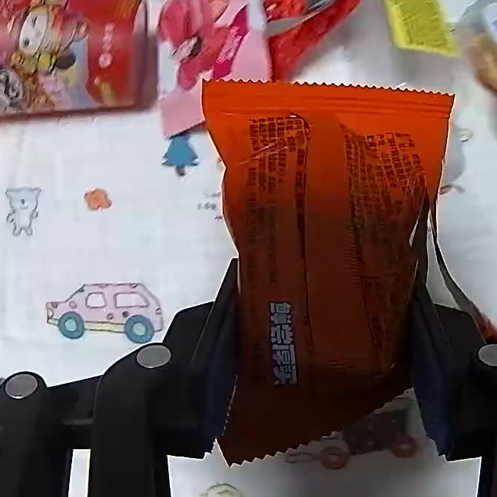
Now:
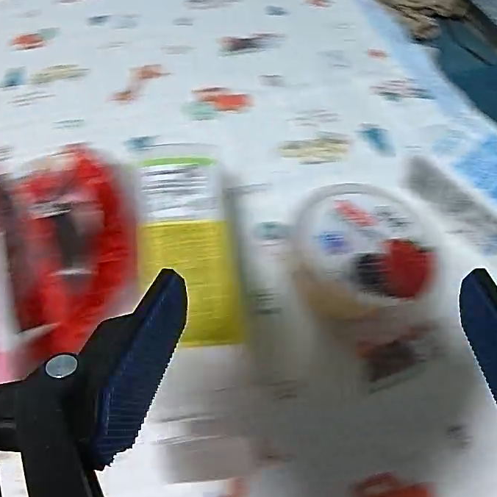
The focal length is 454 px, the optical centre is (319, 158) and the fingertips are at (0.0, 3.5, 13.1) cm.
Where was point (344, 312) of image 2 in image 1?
out of view
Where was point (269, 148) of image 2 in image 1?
out of view
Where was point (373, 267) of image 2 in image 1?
out of view
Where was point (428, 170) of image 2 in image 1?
out of view
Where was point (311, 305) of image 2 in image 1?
[479, 78]
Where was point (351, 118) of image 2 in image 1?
out of view
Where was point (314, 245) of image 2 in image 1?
[490, 27]
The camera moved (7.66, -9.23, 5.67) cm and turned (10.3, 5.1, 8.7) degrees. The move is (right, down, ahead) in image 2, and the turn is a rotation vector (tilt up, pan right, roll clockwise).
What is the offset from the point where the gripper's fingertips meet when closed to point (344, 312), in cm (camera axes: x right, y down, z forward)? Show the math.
Same point in image 1: out of view, so can't triangulate
Estimated depth ~ 21.3 cm
Right of the camera ~ 1.2 cm
Down from the camera ~ 7.5 cm
From the fingertips = (right, down, depth) - fingertips = (1.2, 7.5, 21.3) - (0.0, 3.5, 13.1) = (1.2, 4.0, 8.2) cm
If I closed now, would that point be between the fingertips? no
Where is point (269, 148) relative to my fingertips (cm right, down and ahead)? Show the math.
Same point in image 1: out of view, so can't triangulate
Estimated depth ~ 31.1 cm
Right of the camera = (x - centre x) * depth / focal length = (269 - 319) * 31.1 / 454 = -3.4 cm
Down from the camera = (y - centre y) * depth / focal length = (148 - 158) * 31.1 / 454 = -0.7 cm
From the fingertips = (right, down, depth) - fingertips = (-3.4, -0.7, 31.1) - (0.0, 3.5, 13.1) = (-3.4, -4.2, 18.0) cm
If I closed now, would that point be between the fingertips? no
